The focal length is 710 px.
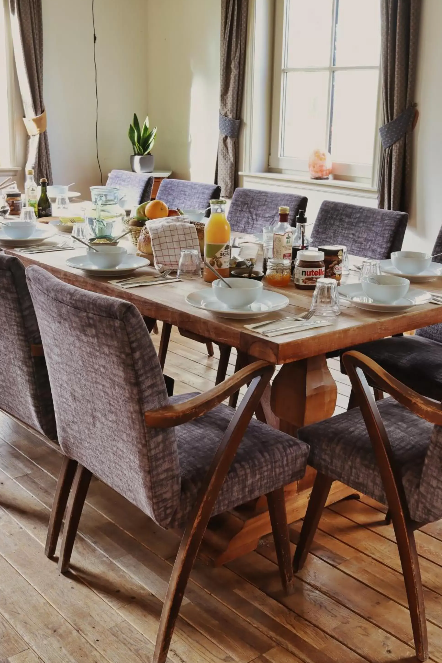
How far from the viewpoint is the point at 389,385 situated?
1.53 m

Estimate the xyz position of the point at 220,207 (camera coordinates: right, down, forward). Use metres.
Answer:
(0.00, -0.36, 2.09)

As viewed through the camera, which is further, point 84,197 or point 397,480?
point 84,197

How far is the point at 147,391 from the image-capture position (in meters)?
1.37

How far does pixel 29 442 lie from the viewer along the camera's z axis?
2596 millimetres

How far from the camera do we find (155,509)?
1.43 metres

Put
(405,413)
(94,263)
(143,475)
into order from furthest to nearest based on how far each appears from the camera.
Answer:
1. (94,263)
2. (405,413)
3. (143,475)

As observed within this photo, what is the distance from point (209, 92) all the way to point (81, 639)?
13.7 feet

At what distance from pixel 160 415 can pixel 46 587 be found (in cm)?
69

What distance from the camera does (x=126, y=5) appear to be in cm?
529

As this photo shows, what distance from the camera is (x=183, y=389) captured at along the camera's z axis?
10.1 ft

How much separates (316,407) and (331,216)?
125cm

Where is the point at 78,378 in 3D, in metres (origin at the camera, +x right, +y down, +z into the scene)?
(-0.30, 0.10, 1.51)

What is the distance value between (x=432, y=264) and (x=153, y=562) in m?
1.26

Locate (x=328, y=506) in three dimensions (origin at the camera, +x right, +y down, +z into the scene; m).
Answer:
(0.33, 0.54, 2.19)

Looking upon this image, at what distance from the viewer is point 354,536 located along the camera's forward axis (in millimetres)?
2026

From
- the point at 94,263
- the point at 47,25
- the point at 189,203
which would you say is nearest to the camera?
the point at 94,263

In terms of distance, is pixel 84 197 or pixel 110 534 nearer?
pixel 110 534

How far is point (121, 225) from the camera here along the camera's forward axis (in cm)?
297

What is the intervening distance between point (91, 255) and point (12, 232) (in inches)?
24.2

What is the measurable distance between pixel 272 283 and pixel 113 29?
3951 millimetres

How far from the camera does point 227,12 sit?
459 centimetres

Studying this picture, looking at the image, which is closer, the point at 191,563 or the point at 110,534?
the point at 191,563
